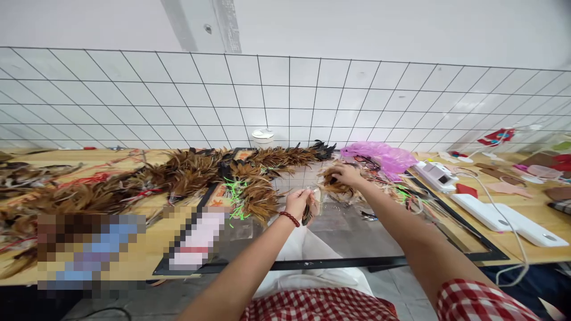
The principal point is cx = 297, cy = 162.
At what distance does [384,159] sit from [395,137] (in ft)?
0.851

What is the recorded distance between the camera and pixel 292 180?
103.8 centimetres

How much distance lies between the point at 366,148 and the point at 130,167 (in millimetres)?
1021

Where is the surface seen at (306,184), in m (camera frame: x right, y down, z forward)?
(0.068, 0.227, 1.077)

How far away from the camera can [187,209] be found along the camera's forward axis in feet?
1.323

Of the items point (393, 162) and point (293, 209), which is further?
point (393, 162)

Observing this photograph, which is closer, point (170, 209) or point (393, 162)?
point (170, 209)

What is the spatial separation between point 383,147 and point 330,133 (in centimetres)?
26.1

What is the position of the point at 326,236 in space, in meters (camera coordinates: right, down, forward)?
(0.274, 0.913, 1.308)

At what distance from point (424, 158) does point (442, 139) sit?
0.513ft

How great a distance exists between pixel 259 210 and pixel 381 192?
315 millimetres

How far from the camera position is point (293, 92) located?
530 millimetres

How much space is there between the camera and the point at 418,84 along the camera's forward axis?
0.518 meters

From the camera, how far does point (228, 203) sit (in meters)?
0.455

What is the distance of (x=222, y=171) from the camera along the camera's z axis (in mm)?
514

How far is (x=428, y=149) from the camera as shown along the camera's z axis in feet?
2.672

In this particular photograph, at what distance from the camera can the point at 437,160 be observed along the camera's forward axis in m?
0.764

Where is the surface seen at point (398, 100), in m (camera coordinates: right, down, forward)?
(0.407, -0.325, 0.564)

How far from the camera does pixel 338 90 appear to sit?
20.89 inches

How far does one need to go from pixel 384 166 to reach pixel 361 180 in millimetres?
256
